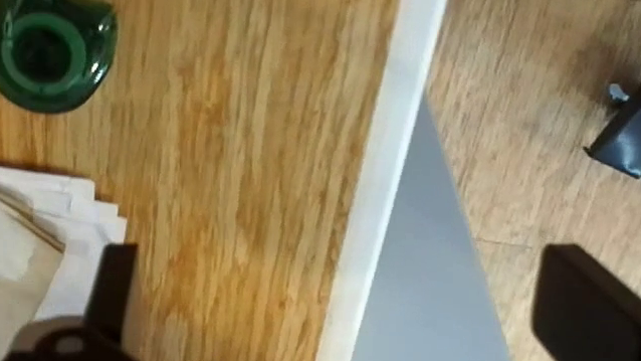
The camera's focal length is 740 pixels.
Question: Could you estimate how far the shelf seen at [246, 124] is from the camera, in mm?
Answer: 305

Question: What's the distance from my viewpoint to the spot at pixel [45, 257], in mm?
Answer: 322

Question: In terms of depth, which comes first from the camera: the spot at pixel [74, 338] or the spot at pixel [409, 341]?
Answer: spot at pixel [74, 338]

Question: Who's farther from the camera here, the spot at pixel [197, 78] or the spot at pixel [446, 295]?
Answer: spot at pixel [446, 295]

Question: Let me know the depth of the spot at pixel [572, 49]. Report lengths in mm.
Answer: 1047

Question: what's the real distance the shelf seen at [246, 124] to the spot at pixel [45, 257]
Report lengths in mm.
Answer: 113

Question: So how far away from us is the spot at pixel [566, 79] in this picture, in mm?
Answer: 1067

